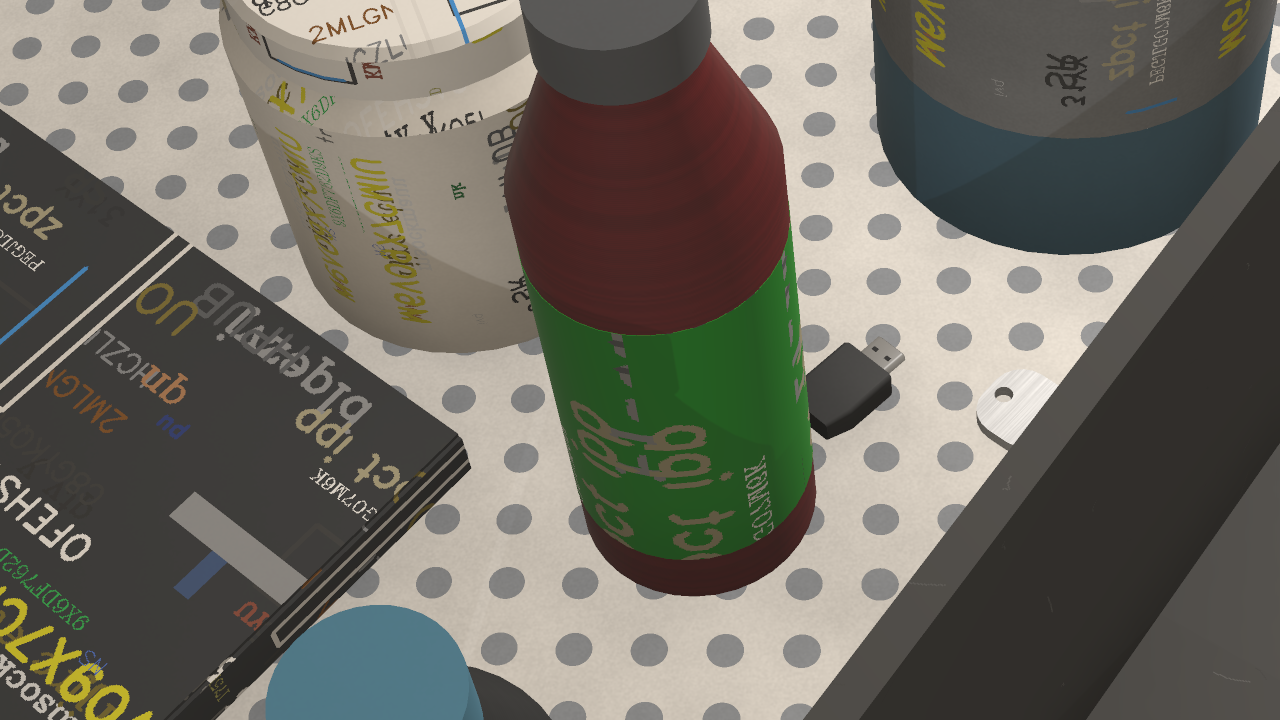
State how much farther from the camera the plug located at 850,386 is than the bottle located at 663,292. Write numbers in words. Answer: one hundred one millimetres
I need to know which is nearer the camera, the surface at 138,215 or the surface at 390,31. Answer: the surface at 390,31
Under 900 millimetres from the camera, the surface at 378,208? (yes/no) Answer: yes
